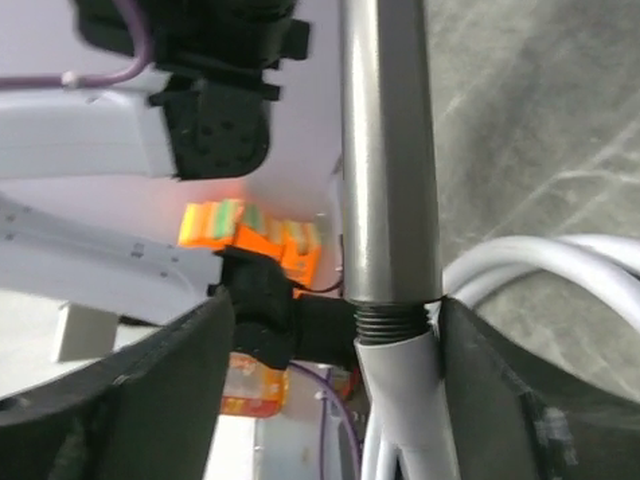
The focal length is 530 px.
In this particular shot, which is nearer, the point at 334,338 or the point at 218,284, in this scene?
the point at 218,284

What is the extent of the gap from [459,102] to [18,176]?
12.42 inches

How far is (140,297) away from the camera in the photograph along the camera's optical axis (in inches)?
16.63

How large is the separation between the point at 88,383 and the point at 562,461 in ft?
0.233

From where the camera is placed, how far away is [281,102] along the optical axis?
660mm

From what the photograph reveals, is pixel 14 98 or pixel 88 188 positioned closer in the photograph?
pixel 14 98

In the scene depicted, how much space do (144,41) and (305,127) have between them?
1.290ft

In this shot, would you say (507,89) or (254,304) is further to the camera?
(254,304)

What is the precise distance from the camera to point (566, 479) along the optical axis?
58 millimetres

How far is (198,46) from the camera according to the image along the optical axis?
1.047 feet

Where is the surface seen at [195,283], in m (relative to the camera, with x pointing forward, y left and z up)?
(0.428, 0.099, -0.034)

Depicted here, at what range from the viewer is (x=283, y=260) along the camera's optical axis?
2.401 feet

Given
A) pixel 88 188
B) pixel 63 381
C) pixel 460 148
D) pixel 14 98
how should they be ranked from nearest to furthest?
1. pixel 63 381
2. pixel 14 98
3. pixel 460 148
4. pixel 88 188

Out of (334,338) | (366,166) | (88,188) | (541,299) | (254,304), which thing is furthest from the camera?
(88,188)

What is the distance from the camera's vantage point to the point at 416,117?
12.8 cm

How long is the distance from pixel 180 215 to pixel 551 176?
23.37 inches

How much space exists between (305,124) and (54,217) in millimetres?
350

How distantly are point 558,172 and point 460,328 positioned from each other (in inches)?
7.33

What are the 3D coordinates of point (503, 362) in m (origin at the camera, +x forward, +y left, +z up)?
(0.092, -0.033, -0.022)

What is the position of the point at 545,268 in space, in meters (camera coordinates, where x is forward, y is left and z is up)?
(0.231, -0.101, -0.013)

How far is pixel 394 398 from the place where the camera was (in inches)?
5.15

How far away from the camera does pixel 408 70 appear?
0.420 ft

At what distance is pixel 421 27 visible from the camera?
0.428ft
